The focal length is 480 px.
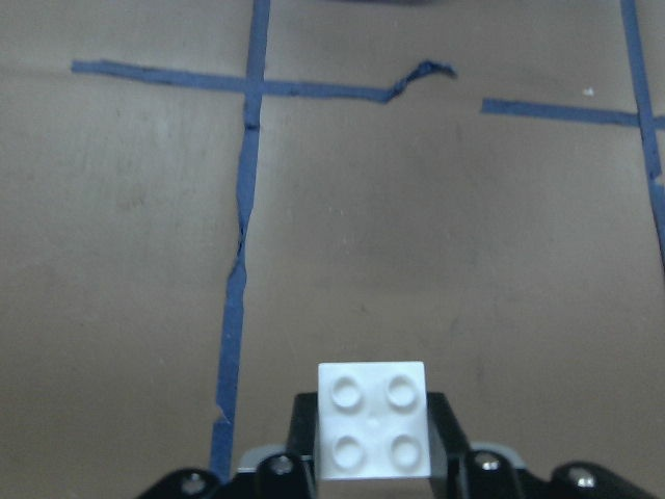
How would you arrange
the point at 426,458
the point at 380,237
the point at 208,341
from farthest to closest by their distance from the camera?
the point at 380,237, the point at 208,341, the point at 426,458

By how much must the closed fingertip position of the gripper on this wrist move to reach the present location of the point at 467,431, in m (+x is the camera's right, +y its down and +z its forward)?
(0.053, 0.032, 0.077)

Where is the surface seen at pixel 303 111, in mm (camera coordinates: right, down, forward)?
(-18, -79, 276)

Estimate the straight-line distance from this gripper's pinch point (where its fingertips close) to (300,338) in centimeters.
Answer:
8.8

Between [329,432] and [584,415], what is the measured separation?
0.171 metres

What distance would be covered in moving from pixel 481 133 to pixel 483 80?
3.6 centimetres

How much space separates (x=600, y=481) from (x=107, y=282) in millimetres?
222

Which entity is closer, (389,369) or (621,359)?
(389,369)

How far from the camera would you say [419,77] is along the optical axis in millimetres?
289

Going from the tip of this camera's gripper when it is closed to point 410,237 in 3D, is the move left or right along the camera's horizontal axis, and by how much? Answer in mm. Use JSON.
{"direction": "right", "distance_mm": 30}

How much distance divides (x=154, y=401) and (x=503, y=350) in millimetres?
175

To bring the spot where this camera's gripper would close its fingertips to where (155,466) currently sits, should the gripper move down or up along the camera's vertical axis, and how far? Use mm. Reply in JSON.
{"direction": "down", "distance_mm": 42}

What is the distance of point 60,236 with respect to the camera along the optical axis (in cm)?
24.5

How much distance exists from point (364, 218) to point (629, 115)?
0.590ft

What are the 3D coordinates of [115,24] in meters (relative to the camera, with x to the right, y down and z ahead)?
(-0.127, -0.131, 0.280)

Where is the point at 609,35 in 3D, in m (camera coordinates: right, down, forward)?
(0.177, -0.138, 0.310)

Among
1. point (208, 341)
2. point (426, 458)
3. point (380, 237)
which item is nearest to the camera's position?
point (426, 458)

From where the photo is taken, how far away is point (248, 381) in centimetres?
23.5

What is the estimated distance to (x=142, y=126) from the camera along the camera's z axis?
0.265 meters

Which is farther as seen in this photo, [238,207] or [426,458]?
[238,207]

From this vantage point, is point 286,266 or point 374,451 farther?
point 286,266

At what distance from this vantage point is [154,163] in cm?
26.0

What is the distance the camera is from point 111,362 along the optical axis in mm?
231

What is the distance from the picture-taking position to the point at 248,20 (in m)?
0.289

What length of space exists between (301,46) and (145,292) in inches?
6.58

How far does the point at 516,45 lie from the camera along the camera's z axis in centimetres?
30.1

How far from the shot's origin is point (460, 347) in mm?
248
